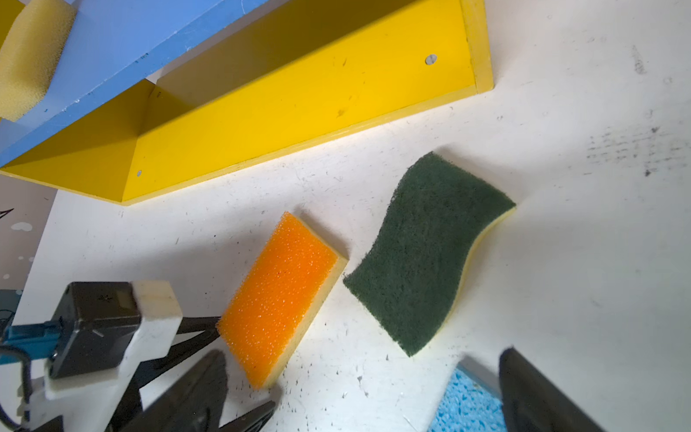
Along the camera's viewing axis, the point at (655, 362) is 14.2cm out.
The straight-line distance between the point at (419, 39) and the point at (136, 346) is 28.1cm.
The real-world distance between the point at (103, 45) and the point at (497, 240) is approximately 33.0cm.
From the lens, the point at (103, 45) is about 23.8cm away.
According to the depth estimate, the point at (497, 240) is 19.0cm from the camera.
